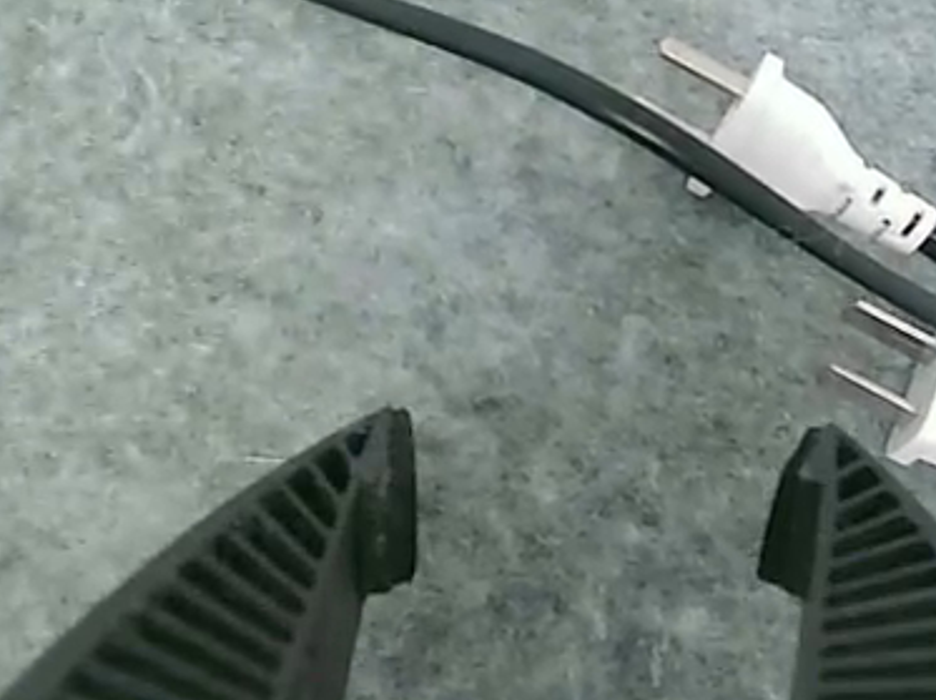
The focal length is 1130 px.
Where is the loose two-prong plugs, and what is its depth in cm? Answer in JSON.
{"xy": [796, 146], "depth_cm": 18.1}
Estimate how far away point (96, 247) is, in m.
0.173
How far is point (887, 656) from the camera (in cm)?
9.2
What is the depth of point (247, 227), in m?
0.178
